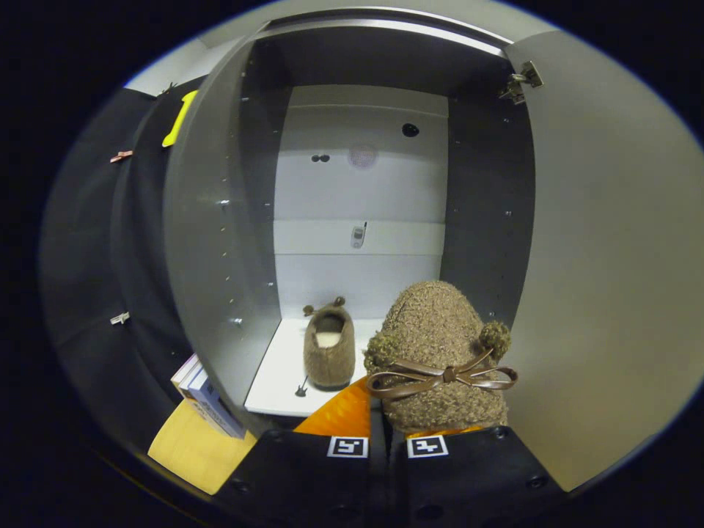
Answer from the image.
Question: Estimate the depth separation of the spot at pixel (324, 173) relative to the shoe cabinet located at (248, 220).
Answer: 0.11 meters

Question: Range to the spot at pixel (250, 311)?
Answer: 0.33 meters

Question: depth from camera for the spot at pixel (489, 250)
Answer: 0.30 meters

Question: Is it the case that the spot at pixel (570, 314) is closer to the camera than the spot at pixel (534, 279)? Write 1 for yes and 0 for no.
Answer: 1

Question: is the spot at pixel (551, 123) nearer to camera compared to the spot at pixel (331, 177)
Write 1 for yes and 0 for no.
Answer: 1

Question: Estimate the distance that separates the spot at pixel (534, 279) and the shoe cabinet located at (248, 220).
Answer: 0.38 meters

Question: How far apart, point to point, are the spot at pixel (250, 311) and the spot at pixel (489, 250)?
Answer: 0.36 meters

